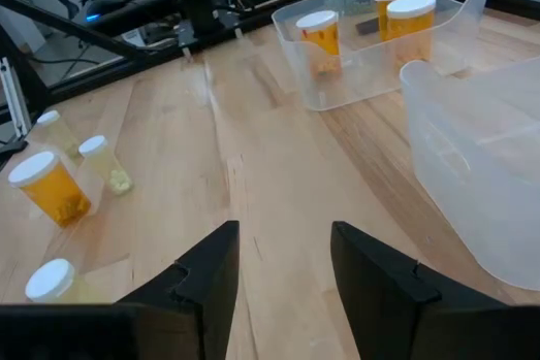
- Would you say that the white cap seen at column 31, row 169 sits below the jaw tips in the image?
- No.
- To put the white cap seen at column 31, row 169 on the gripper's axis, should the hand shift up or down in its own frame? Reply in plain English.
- Shift down.
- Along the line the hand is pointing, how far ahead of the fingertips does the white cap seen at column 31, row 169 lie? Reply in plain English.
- Around 7.7 inches forward.
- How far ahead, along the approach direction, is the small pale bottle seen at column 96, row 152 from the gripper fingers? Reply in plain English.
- Around 8.3 inches forward.
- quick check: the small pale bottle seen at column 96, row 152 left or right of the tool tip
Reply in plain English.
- Left for the small pale bottle seen at column 96, row 152.
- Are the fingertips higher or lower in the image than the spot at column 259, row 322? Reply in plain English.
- In the image, the fingertips appear higher than the spot at column 259, row 322.
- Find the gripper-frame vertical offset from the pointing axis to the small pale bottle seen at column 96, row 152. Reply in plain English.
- You'd move 1.4 inches down.
